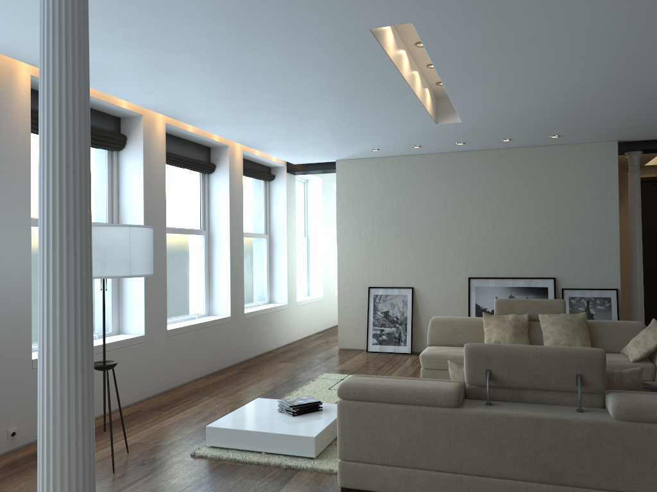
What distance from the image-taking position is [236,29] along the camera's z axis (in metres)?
3.75

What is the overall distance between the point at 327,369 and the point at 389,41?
4.42 m

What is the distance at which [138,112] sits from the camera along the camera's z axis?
594cm

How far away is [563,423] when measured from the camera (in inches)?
123

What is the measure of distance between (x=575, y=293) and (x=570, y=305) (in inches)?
7.2

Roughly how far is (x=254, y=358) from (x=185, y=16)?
222 inches

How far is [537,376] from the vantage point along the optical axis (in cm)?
334

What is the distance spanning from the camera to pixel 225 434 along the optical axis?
4.34 m

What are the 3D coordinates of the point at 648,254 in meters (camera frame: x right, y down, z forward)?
(5.76, 0.14, 10.23)

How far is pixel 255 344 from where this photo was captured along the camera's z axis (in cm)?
839

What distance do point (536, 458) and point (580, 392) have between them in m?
0.45

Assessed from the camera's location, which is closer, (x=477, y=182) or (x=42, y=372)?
(x=42, y=372)

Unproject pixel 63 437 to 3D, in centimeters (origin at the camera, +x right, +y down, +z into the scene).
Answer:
(-87, 63, 186)

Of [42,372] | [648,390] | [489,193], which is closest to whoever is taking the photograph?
[42,372]

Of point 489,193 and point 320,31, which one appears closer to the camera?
point 320,31

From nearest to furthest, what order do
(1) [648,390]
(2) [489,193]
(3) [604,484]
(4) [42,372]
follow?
(4) [42,372]
(3) [604,484]
(1) [648,390]
(2) [489,193]

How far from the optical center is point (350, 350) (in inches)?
347

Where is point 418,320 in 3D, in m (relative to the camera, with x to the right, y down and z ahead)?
(1.36, 1.12, 8.56)

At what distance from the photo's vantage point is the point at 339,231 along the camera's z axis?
900 centimetres

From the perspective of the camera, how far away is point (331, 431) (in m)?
4.44

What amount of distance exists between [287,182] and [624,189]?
6.08m

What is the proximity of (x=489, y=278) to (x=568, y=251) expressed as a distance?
3.66 ft

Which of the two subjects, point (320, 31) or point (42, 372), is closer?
point (42, 372)
